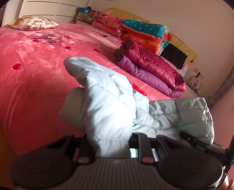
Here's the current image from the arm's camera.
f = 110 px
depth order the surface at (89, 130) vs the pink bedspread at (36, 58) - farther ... The pink bedspread at (36, 58).
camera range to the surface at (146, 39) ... 1205 mm.
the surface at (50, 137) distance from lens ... 176 mm.
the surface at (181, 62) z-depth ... 1273 mm.
